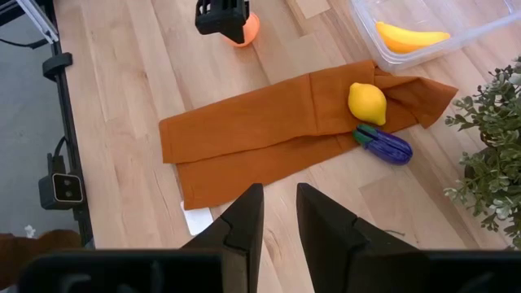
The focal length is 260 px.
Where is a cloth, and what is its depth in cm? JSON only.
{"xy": [239, 142], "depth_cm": 37.8}
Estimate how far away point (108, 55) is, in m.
0.48
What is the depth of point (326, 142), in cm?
35.8
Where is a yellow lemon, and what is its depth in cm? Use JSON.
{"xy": [366, 102], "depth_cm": 33.0}
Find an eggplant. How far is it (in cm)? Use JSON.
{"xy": [389, 147], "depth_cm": 32.2}
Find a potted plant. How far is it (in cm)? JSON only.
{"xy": [489, 185], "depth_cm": 20.0}
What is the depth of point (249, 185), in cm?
36.3
